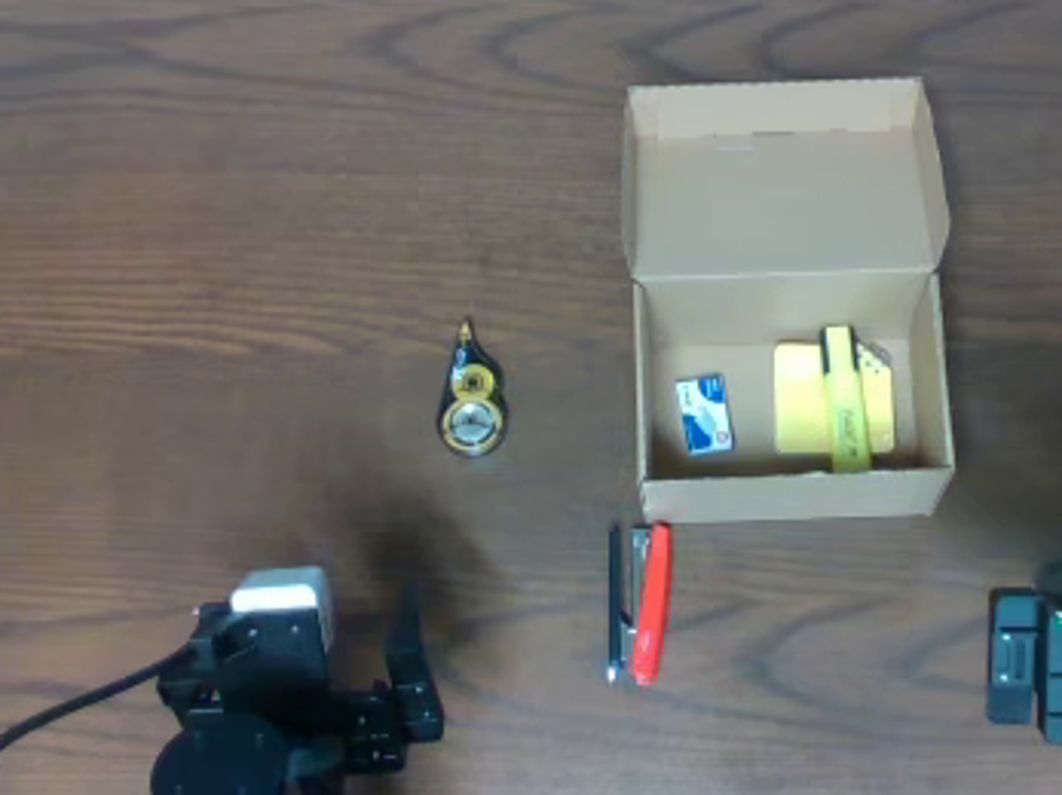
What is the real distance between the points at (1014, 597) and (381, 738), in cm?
33.3
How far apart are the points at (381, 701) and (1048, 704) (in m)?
0.328
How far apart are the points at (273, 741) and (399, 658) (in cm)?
12.1
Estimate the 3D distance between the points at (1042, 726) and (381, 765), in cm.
34.6
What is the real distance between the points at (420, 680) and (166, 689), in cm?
13.0
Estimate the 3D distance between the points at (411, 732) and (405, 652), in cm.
6.0
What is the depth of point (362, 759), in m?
0.740
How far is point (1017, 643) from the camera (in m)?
0.655
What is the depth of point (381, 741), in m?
0.729
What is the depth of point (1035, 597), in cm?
65.1
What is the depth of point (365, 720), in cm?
71.6
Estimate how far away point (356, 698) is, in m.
0.705
